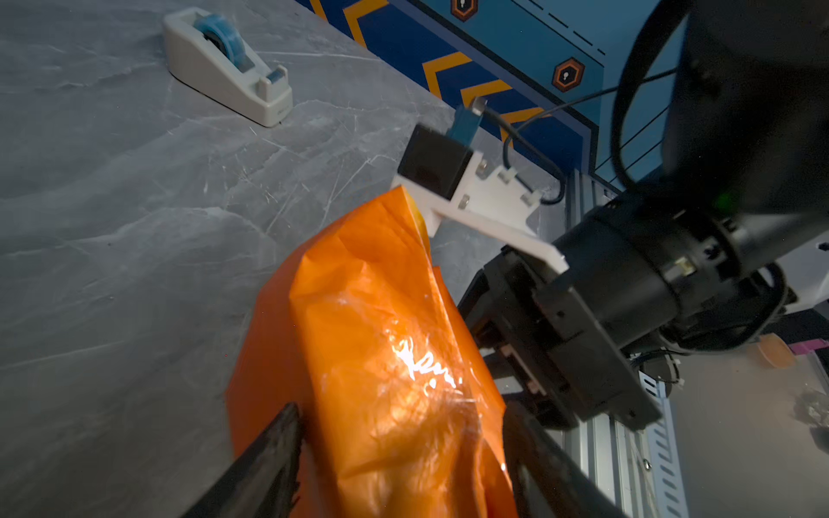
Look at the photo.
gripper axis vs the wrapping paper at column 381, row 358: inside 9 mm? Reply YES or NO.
NO.
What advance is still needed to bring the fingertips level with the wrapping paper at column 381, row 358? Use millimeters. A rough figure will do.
5 mm.
